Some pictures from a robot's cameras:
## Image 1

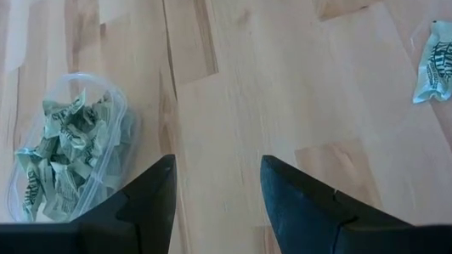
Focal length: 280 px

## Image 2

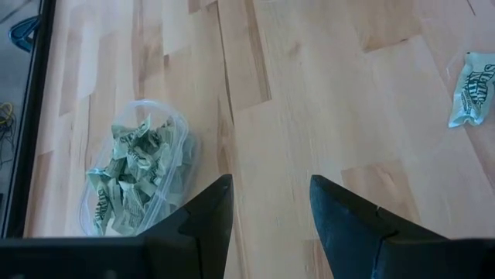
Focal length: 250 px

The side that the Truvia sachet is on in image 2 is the right.
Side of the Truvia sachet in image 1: right.
